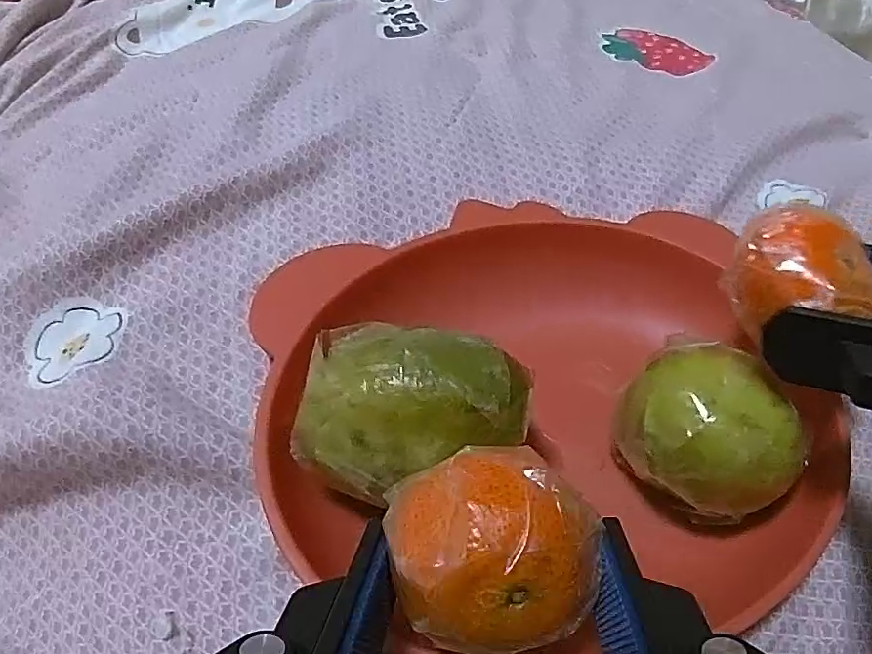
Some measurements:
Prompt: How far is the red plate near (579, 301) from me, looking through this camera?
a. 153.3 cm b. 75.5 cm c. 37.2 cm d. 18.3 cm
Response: d

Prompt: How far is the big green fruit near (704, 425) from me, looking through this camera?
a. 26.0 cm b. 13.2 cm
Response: b

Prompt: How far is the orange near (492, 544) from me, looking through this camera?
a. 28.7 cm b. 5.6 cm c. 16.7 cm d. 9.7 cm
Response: d

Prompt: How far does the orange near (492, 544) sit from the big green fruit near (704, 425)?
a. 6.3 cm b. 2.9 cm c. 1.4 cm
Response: a

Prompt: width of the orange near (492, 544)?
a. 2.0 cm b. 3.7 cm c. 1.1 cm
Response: b

